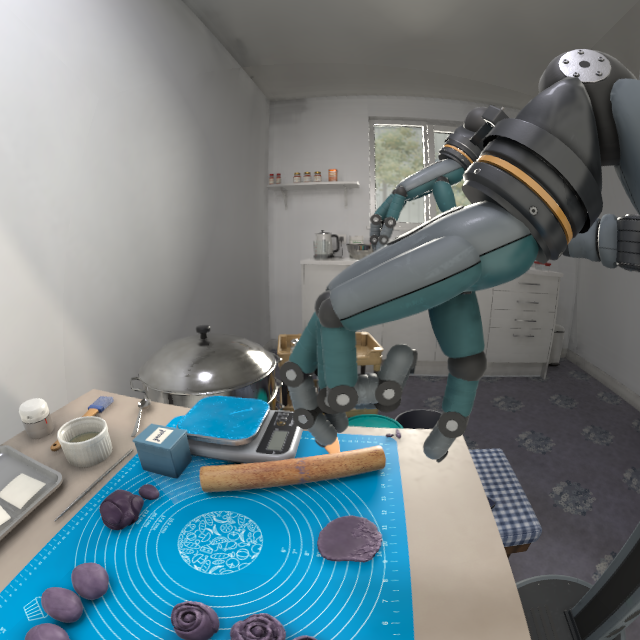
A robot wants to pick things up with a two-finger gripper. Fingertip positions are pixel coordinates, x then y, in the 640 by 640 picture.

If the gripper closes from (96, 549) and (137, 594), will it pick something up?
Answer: No

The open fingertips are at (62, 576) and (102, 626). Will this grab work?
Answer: Yes

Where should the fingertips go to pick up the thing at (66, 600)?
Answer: [[67, 582], [97, 614]]

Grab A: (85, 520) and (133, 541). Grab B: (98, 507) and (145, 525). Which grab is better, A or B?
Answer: B

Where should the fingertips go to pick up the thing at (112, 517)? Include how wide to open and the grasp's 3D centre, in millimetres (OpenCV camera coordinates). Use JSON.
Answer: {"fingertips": [[107, 537], [133, 492]], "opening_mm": 85, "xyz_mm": [-243, 236, 298]}

